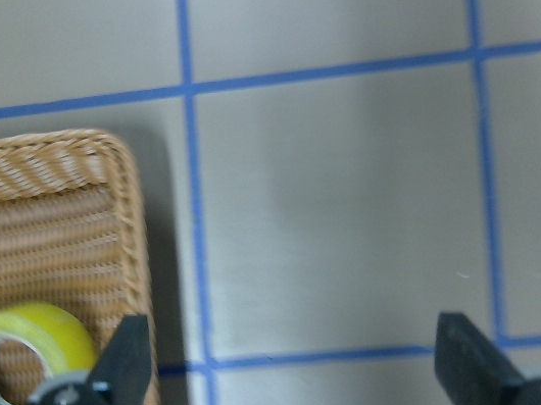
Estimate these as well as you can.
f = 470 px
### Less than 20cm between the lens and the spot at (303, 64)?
nope

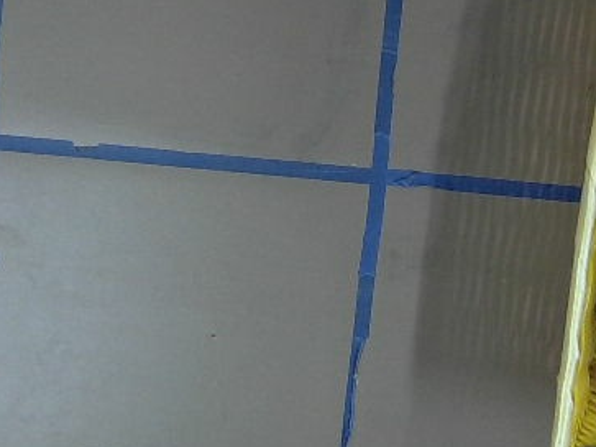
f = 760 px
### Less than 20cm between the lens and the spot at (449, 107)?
nope

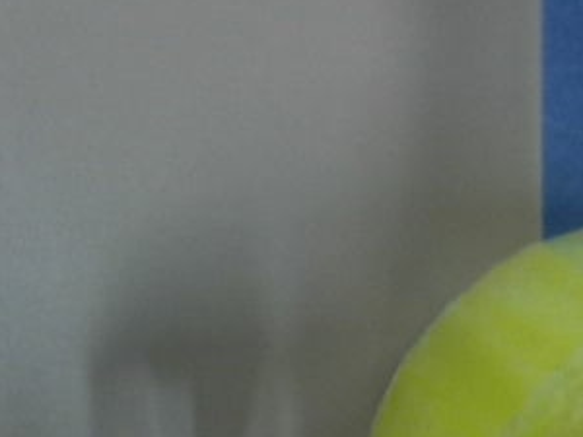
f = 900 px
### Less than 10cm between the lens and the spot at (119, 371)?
nope

